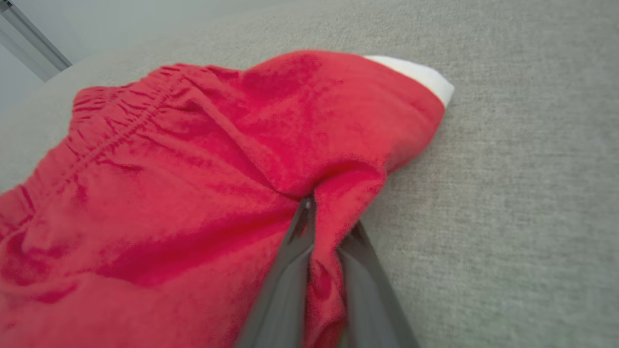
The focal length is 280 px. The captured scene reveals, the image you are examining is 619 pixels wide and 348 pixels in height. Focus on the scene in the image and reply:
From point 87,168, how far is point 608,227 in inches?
8.09

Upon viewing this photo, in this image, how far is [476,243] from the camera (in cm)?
7.9

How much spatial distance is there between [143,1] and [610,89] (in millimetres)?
838

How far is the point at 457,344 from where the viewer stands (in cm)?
6.8

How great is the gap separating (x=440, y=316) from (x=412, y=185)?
0.04 m

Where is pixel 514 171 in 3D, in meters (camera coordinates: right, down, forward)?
(0.066, -0.001, 0.088)

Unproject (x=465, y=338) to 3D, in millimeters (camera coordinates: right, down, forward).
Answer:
(39, 42, 68)

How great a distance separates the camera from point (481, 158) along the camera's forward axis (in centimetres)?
9.5

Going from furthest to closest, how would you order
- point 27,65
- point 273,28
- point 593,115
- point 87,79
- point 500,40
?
point 27,65
point 87,79
point 273,28
point 500,40
point 593,115

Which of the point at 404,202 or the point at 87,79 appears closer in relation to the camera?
the point at 404,202

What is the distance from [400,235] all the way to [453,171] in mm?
30

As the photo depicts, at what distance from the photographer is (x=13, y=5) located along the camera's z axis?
0.76m

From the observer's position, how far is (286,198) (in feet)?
0.35

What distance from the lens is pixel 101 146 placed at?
0.14m

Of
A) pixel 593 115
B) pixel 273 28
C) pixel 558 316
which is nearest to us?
pixel 558 316

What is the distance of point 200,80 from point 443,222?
4.89 inches

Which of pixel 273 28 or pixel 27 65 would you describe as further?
pixel 27 65

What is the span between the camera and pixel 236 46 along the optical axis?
22.5 cm

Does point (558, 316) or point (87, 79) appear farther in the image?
point (87, 79)

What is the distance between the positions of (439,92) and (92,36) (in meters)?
1.00

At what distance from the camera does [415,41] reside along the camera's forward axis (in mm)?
148

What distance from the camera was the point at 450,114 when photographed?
0.11m

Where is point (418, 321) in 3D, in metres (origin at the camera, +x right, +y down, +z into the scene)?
(0.029, 0.040, 0.073)
